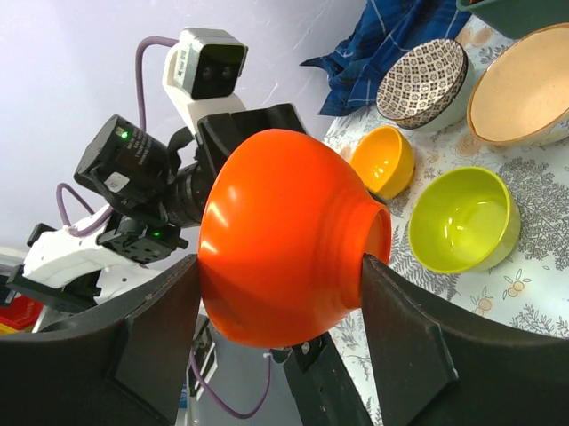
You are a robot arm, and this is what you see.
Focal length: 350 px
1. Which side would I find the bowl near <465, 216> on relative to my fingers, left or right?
right
